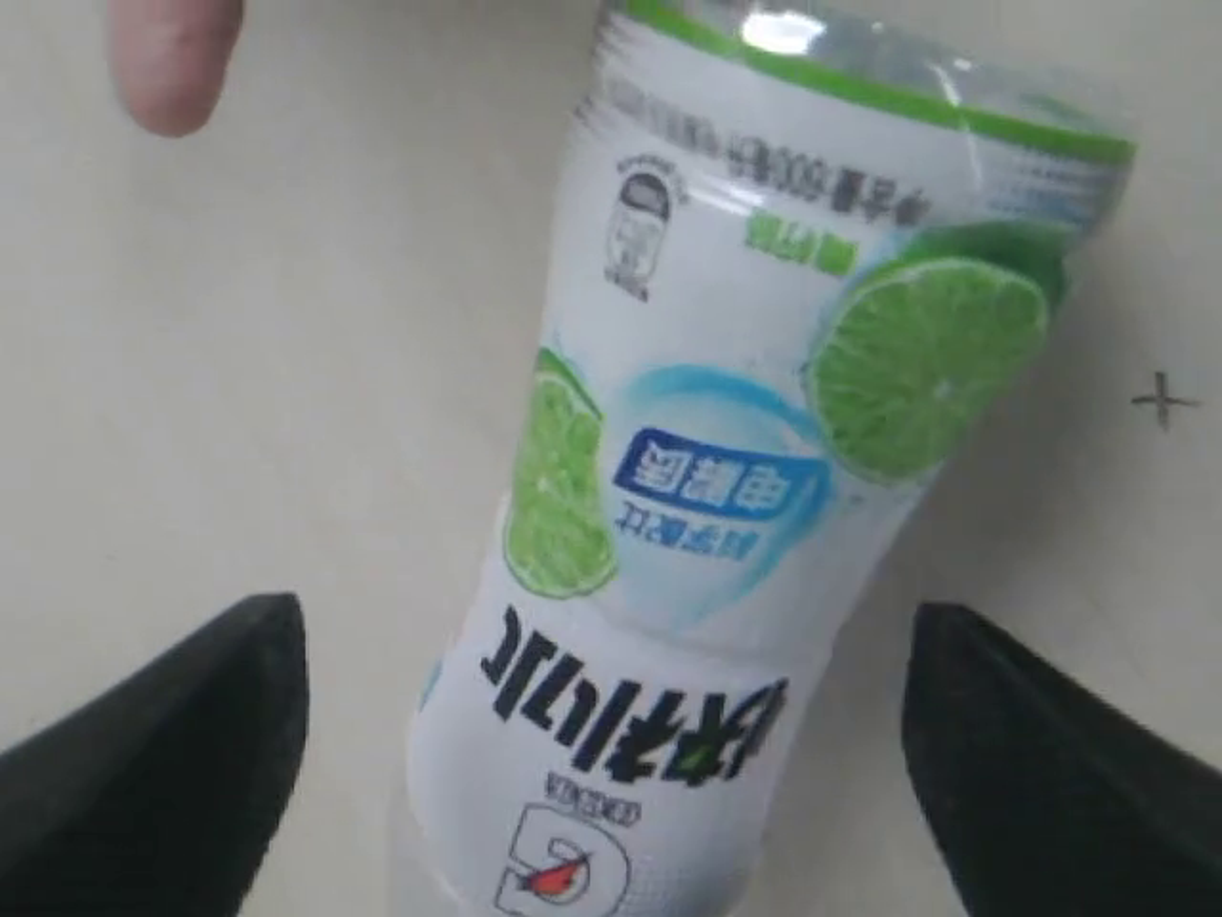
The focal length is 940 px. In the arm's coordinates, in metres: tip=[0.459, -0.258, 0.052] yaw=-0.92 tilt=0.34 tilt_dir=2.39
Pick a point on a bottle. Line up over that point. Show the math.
Bottle: at (726, 480)
Spot straight below the gripper: (646, 616)
Error right in the picture ≈ 0.010 m
Error up in the picture ≈ 0.024 m
Picture right, in the arm's axes = (cos(yaw), sin(yaw)) = (cos(-0.92), sin(-0.92)) = (0.606, -0.796)
Picture up, in the arm's axes = (-sin(yaw), cos(yaw)) = (0.796, 0.606)
Move = error right * picture right + error up * picture up = 0.010 * (0.606, -0.796) + 0.024 * (0.796, 0.606) = (0.025, 0.007) m
New position = tip + move = (0.459, -0.258) + (0.025, 0.007) = (0.484, -0.251) m
Distance to move = sqrt(0.025^2 + 0.007^2) = 0.026 m
Lined up to begin with (within 0.02 m)? 0.026 >= 0.02, so no
